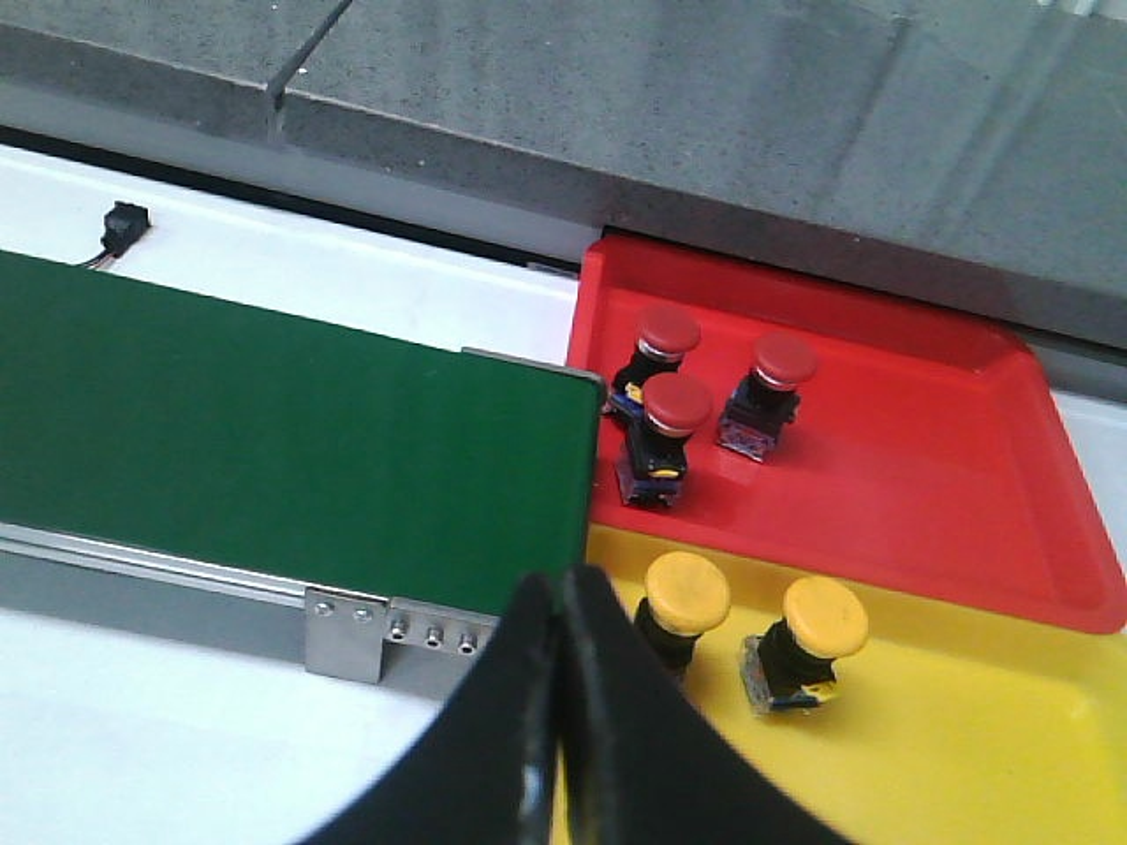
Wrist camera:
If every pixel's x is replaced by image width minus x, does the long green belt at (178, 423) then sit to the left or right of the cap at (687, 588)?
right
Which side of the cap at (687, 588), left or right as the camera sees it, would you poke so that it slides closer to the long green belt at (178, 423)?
right
